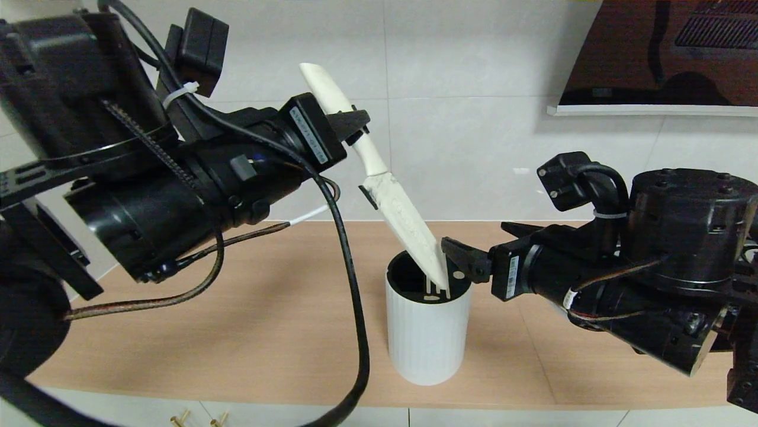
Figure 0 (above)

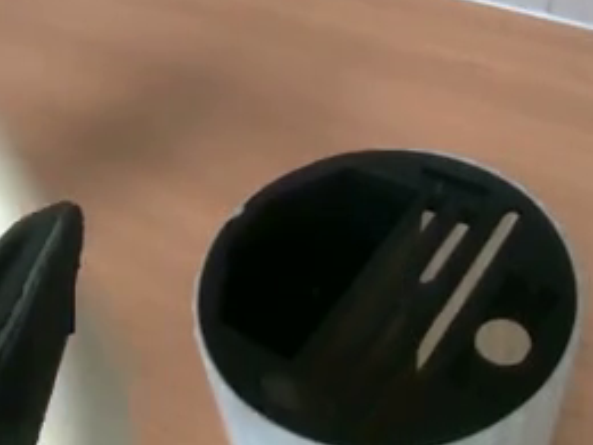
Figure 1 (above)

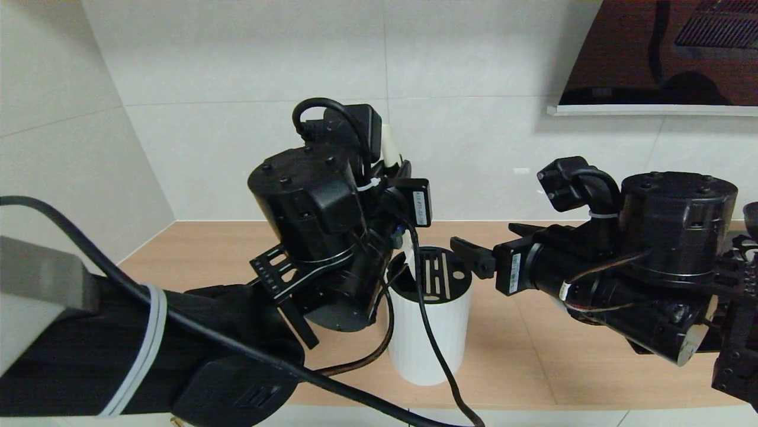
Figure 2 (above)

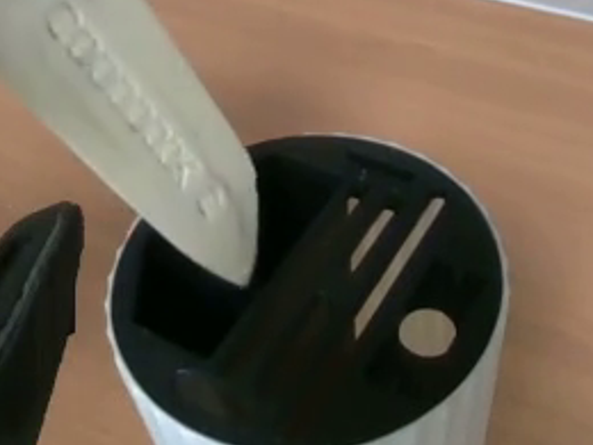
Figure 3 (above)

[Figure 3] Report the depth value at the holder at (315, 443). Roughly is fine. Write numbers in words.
Two hundred forty millimetres
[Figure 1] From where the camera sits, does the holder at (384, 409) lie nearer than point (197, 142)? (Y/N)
Y
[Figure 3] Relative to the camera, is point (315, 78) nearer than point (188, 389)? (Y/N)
N
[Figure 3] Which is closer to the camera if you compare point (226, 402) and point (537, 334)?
Point (226, 402)
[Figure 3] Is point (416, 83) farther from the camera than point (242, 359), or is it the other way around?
Point (416, 83)
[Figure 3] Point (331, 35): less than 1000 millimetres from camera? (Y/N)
Y
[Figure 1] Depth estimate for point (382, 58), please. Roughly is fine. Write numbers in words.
Seven hundred forty-nine millimetres
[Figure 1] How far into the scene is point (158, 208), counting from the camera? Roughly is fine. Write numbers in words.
Six hundred forty-four millimetres
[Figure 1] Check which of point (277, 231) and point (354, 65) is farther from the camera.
Point (354, 65)
